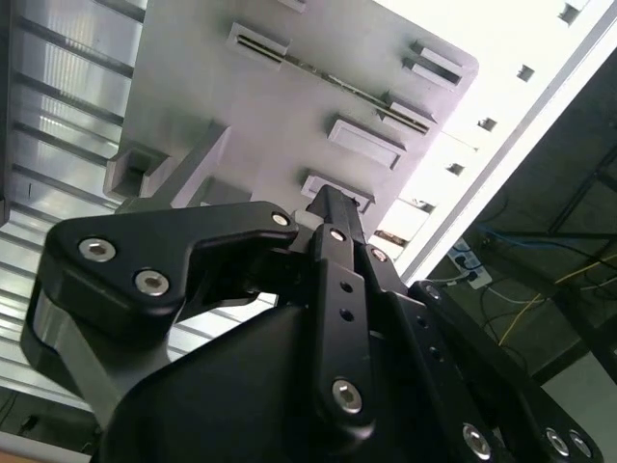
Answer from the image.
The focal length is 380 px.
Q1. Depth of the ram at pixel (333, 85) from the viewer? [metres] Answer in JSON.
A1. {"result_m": 0.266}

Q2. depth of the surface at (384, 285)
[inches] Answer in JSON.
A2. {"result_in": 4.4}

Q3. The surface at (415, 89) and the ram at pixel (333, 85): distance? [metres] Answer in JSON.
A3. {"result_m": 0.058}

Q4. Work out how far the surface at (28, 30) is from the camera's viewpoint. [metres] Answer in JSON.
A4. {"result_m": 0.261}

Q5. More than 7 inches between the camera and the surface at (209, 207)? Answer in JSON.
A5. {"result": false}

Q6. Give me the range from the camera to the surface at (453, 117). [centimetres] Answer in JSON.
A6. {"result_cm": 28.2}

